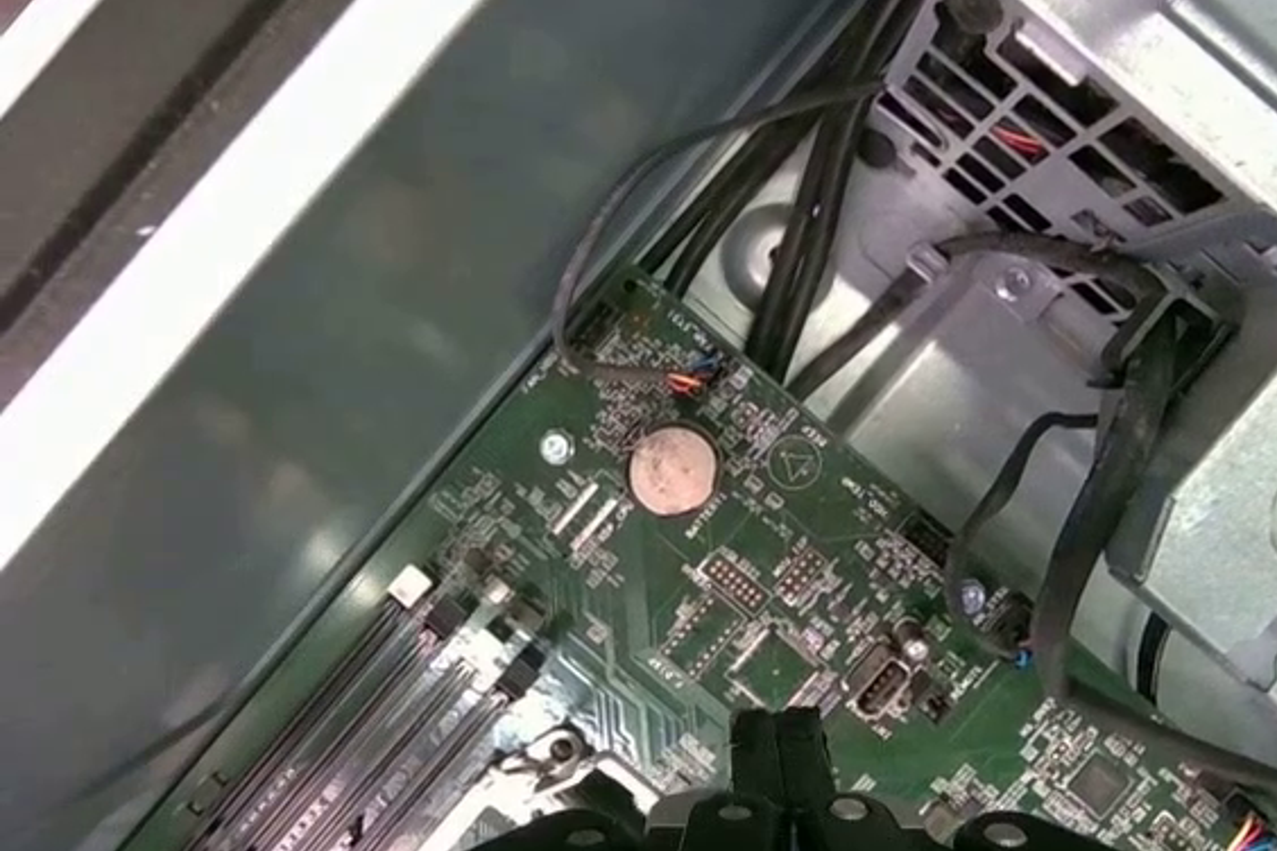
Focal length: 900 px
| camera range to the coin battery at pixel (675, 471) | 202 millimetres |
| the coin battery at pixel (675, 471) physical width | 19 millimetres |
